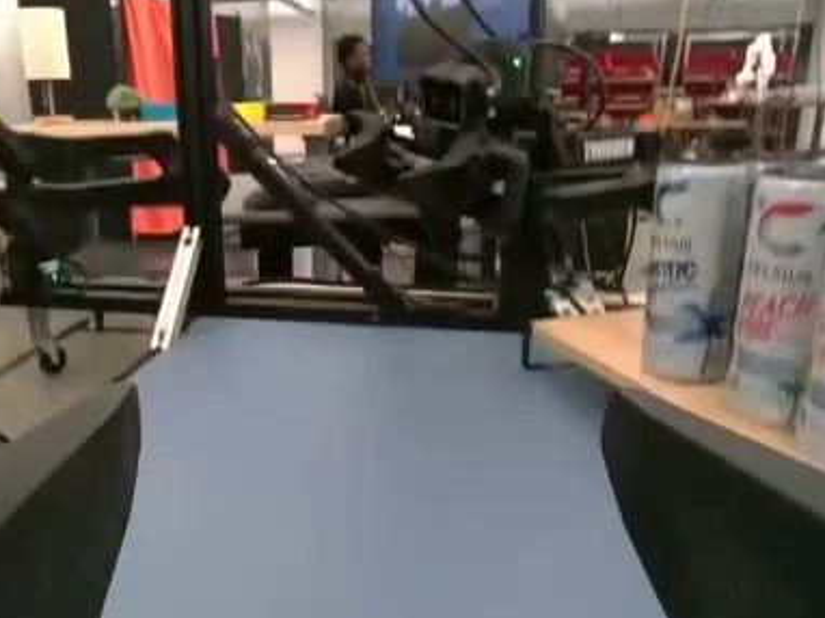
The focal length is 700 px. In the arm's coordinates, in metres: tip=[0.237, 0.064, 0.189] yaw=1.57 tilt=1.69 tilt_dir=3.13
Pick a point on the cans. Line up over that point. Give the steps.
Cans: at (806, 307)
Going straight down, the gripper lands: below the picture
Gap right in the picture ~ 0.275 m
Gap up in the picture ~ 0.295 m
Picture right, in the arm's axes = (cos(yaw), sin(yaw)) = (cos(1.57), sin(1.57)) = (0.001, 1.000)
Picture up, in the arm's axes = (-sin(yaw), cos(yaw)) = (-1.000, 0.001)
Move = gap right * picture right + gap up * picture up = 0.275 * (0.001, 1.000) + 0.295 * (-1.000, 0.001) = (-0.295, 0.275) m
Target = tip + move = (0.237, 0.064) + (-0.295, 0.275) = (-0.058, 0.339) m
Length of the move = sqrt((-0.295)**2 + 0.275**2) = 0.403 m
Lined up before the move (within 0.02 m)? 0.403 >= 0.02, so no
